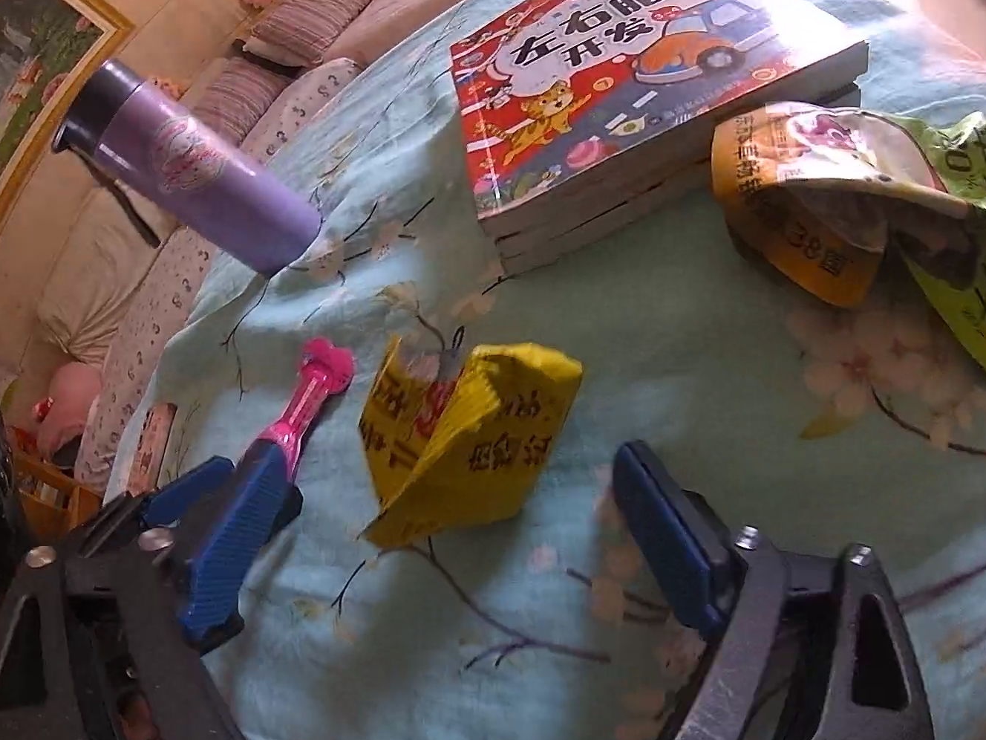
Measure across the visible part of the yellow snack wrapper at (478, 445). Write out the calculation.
Real size: about 4.9 cm
Opposite edges: (362, 442), (551, 448)
Size in the image = sqrt((551 - 362)^2 + (448 - 442)^2) = 189 px
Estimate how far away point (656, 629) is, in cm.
8.3
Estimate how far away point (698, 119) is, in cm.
11.3
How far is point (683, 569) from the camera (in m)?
0.068
